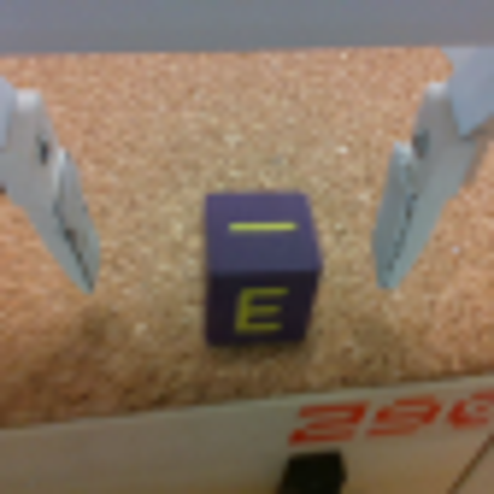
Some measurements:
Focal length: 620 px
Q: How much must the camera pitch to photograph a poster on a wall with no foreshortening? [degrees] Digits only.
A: 47
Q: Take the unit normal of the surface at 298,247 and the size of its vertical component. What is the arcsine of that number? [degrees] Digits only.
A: 86
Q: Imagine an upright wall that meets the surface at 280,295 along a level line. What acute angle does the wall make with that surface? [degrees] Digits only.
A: 2
